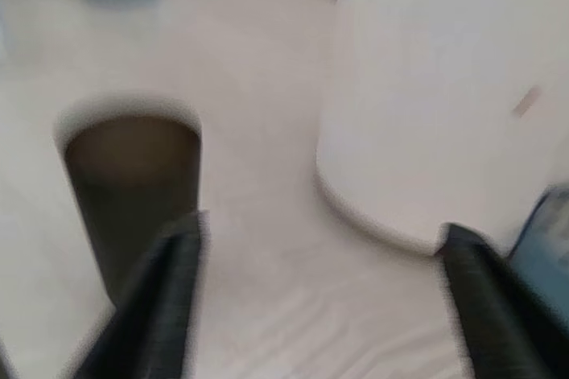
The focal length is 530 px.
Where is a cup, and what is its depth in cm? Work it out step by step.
Pixel: (134, 189)
Edges: (84, 219), (198, 182)
Span in the image = √((198 - 84)² + (219 - 182)²) = 120 px
Real span ≈ 7.2 cm
Depth = focal length × real span / span in the image = 530 × 7.2 / 120 = 31.8 cm
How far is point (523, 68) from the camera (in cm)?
30.5
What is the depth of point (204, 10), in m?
0.82
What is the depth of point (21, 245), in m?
0.41
